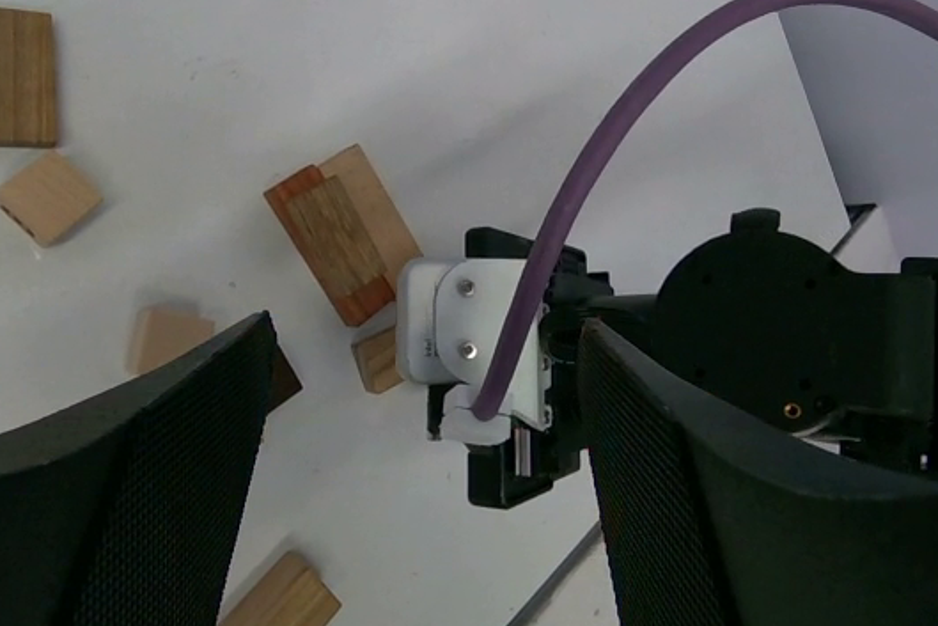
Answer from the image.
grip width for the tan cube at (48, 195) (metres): 0.03
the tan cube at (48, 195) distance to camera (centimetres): 29
